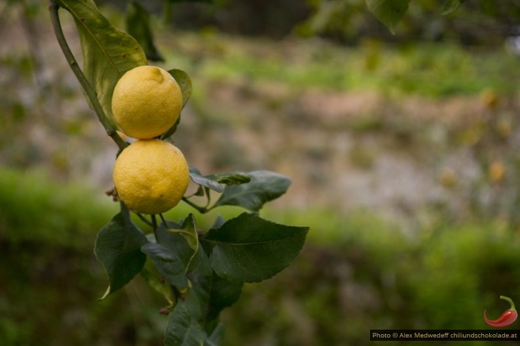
Please check if the lemon @ (150, 176)'s width goes beyond 4 inches. Write 1 for yes and 0 for no.
0

Please check if the green leaf @ (253, 248)'s width goes beyond 3 inches. Write 1 for yes and 0 for no.
0

How far from the camera would you say the lemon @ (150, 176) is? Round it.
25 inches.

What is the true 3D distance from the lemon @ (150, 176) to the green leaf @ (253, 248)? Round it.
4 inches.

